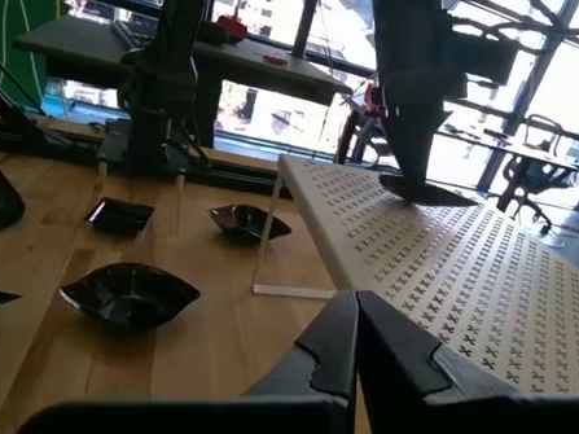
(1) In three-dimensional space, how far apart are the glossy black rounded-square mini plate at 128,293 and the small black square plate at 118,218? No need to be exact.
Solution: It's about 153 mm.
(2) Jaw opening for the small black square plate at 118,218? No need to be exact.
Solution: Looks like 63 mm.
